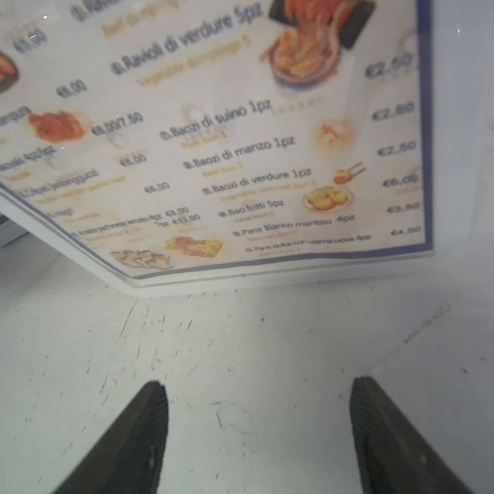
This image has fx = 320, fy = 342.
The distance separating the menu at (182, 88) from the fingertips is 85 mm.
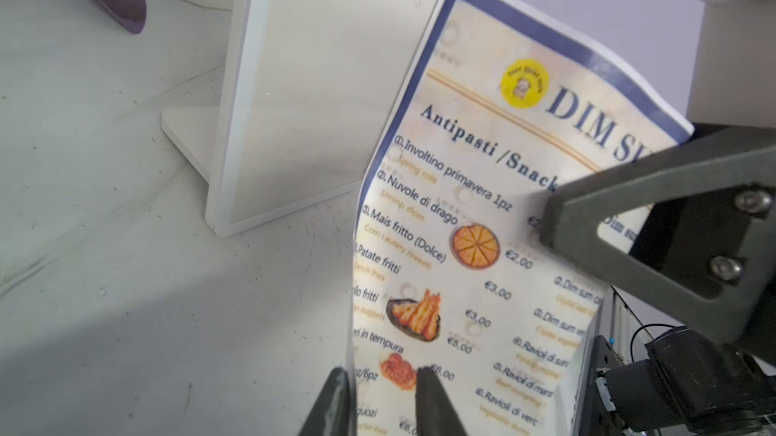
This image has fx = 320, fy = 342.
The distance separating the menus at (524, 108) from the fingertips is 85 mm.
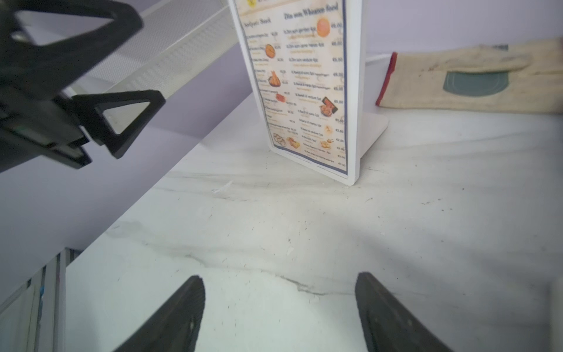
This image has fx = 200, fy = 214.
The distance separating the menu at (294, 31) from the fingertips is 205 mm.
